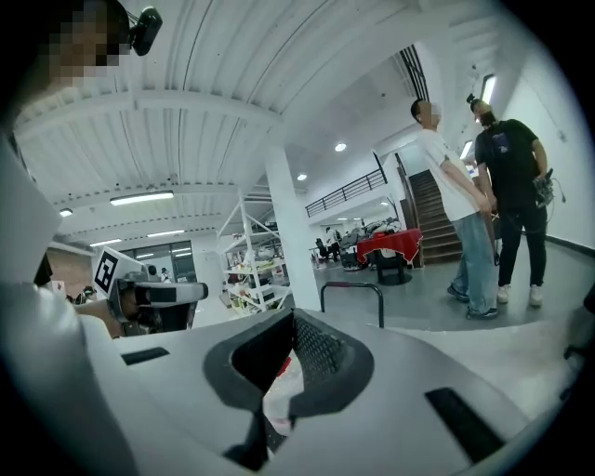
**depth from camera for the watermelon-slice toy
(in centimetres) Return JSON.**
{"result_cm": null}

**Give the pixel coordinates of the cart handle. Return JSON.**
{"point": [351, 284]}

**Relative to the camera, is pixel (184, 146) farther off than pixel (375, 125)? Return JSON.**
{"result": false}

